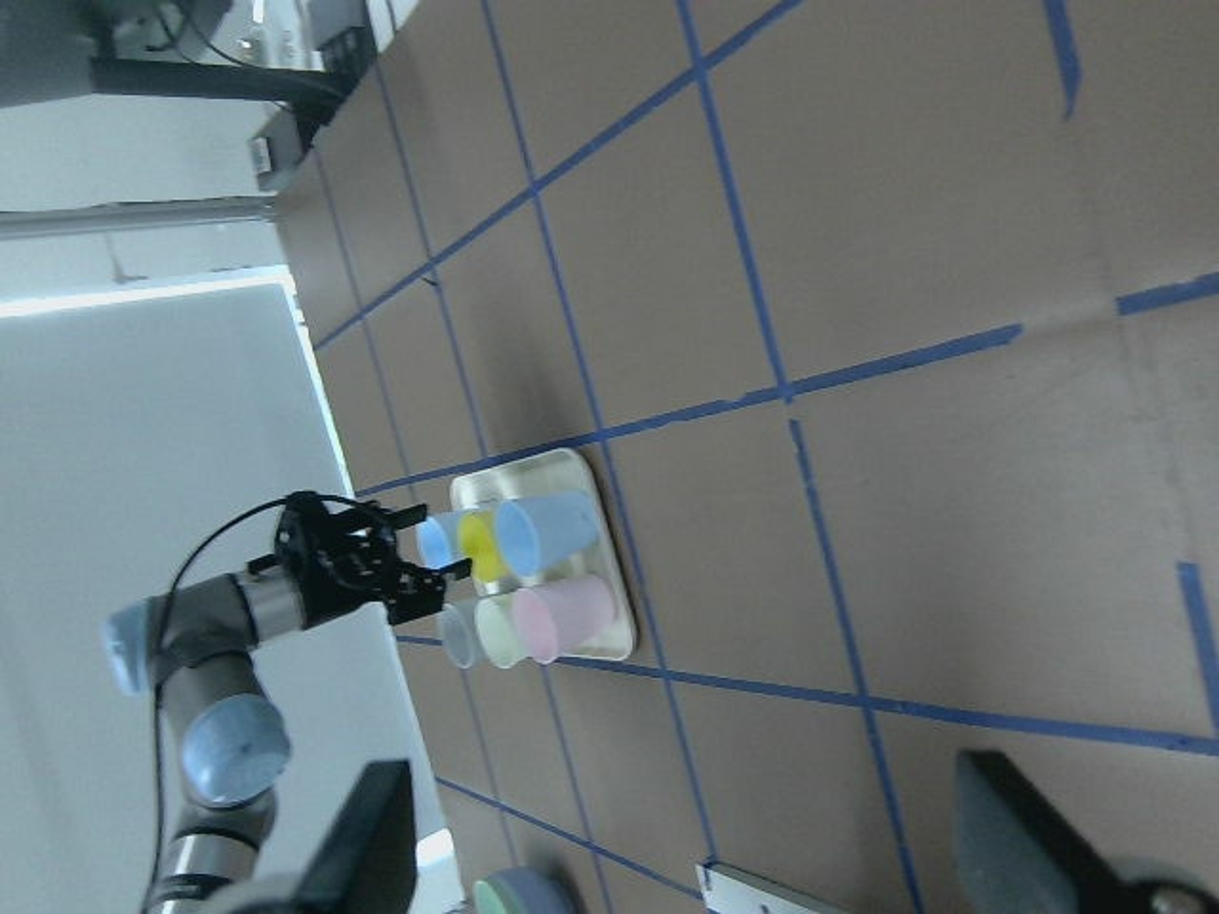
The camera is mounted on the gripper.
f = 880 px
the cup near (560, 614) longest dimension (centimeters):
10.2
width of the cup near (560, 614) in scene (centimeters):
6.8
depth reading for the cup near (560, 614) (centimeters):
84.2
